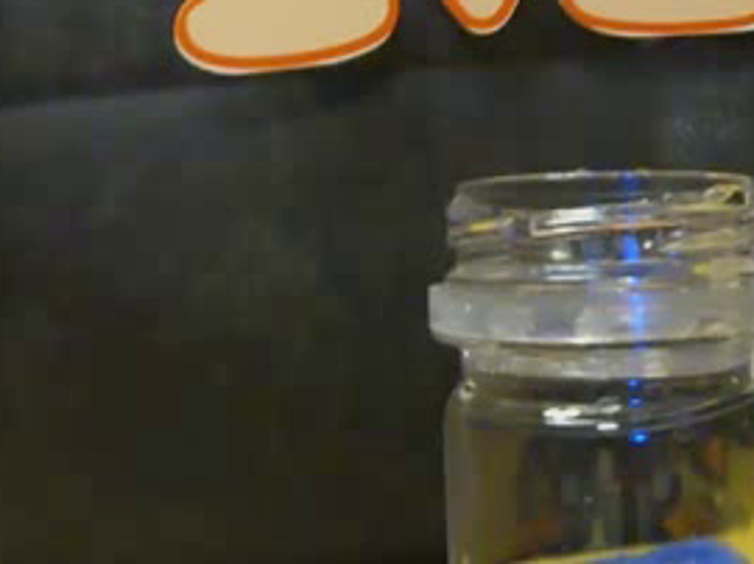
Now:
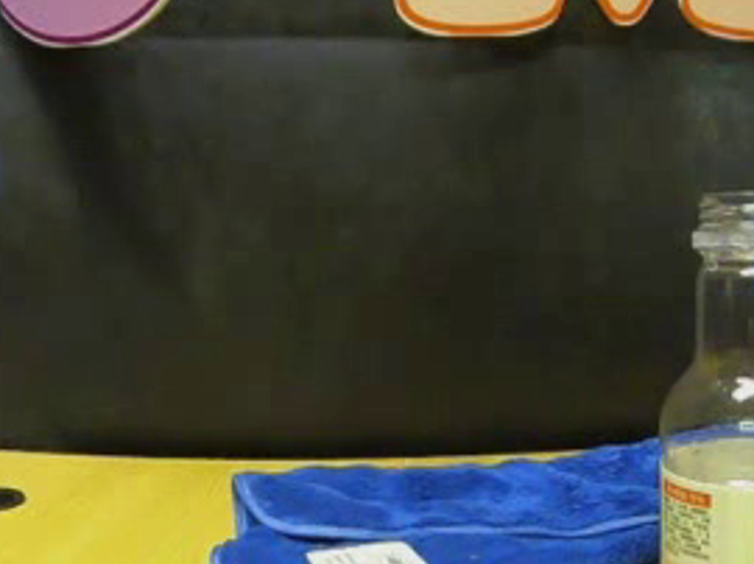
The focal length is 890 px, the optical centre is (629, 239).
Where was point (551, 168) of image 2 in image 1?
[412, 229]
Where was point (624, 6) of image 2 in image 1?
[481, 9]
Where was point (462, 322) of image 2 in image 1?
[327, 437]
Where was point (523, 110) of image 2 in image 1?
[365, 159]
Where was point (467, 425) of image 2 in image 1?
[369, 557]
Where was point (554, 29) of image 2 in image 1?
[390, 48]
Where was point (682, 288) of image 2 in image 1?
hidden
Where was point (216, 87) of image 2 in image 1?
out of view
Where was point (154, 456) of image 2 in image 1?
out of view
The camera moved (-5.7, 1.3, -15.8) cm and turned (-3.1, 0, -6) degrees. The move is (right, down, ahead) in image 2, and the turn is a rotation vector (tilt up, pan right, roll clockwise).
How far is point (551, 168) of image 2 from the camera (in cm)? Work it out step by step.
Same point in image 1: (412, 229)
Lens distortion: too large to triangulate
Depth ~ 61.4 cm
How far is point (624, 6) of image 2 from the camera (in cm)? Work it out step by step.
Same point in image 1: (481, 9)
Lens distortion: too large to triangulate
Depth ~ 59.8 cm
